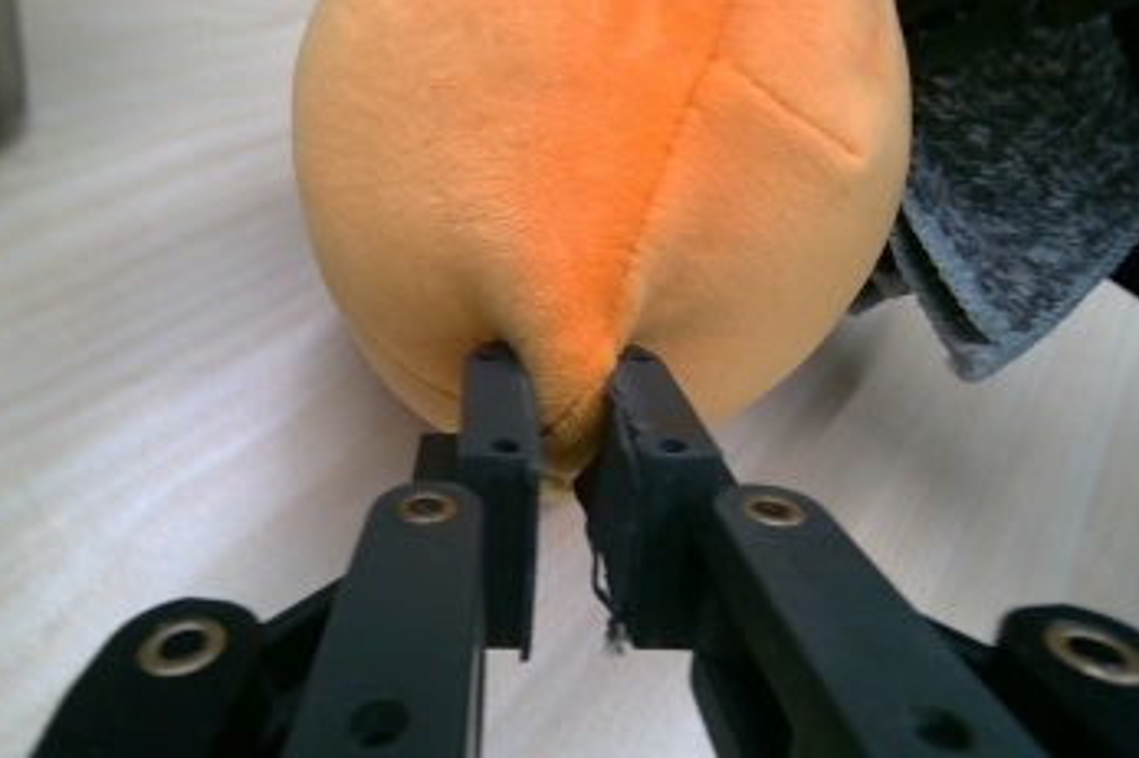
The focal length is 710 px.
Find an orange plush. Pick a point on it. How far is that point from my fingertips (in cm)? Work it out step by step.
Where the fingertips would meet: at (560, 404), depth ≈ 11.2 cm
Orange plush: at (599, 142), depth ≈ 10.0 cm
Forward = object depth − fingertip depth = 10.0 − 11.2 = -1.2 cm
Right of the fingertips ≈ 0.4 cm
Down from the fingertips ≈ -3.7 cm
Straight-line distance = √(forward² + right² + down²) = √((-1.2)² + 0.4² + (-3.7)²) = 3.9 cm
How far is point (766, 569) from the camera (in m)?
0.061
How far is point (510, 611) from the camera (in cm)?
8.1
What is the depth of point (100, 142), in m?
0.198
